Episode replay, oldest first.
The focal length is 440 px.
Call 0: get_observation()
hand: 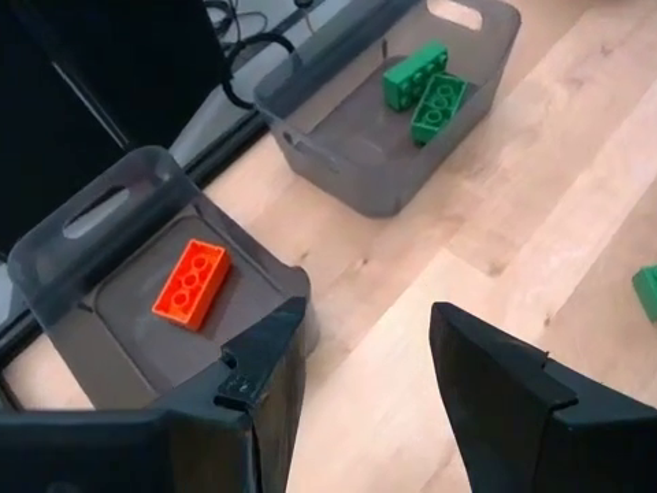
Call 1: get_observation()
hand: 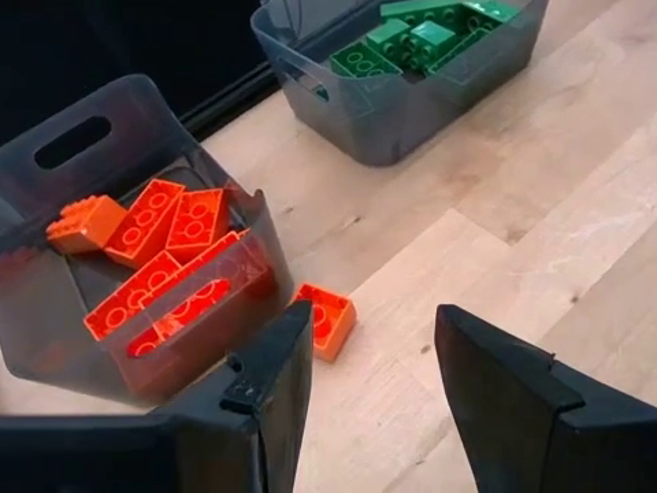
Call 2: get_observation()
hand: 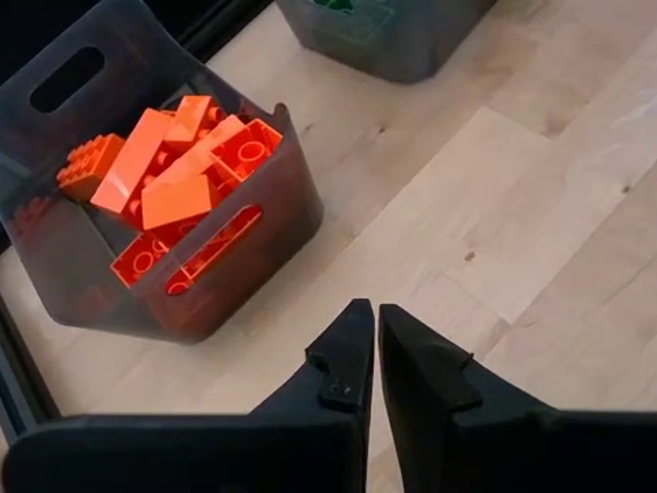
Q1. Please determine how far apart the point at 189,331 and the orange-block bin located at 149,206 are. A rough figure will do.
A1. ~7 cm

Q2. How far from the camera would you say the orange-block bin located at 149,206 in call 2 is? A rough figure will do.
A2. ~20 cm

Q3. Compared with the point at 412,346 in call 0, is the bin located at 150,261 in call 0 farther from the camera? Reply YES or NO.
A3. YES

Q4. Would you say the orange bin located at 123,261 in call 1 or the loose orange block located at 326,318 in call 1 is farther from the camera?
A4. the orange bin

